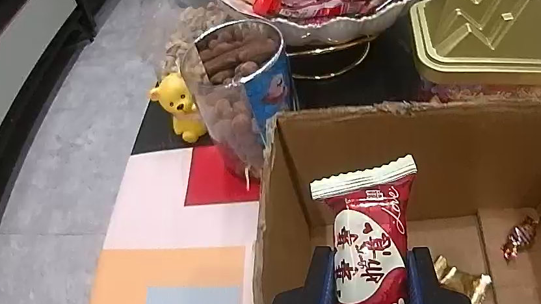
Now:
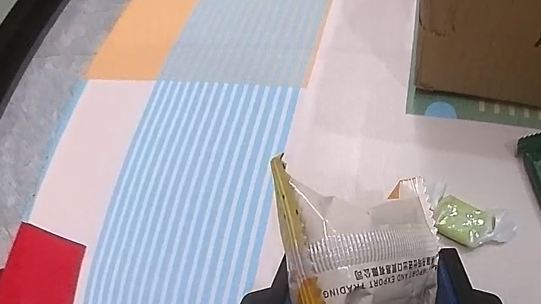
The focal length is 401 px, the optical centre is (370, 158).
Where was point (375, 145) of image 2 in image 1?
out of view
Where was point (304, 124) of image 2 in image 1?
out of view
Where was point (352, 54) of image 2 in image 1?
out of view
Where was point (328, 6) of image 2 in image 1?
out of view
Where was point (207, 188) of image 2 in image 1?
out of view
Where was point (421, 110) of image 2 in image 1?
out of view
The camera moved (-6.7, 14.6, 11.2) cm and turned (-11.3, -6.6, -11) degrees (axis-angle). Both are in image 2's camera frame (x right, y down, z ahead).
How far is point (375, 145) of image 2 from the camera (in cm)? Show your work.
Same point in image 1: out of view, so can't triangulate
Estimated depth ≈ 20.6 cm
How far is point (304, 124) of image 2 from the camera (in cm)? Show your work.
Same point in image 1: out of view, so can't triangulate
Estimated depth ≈ 21.4 cm
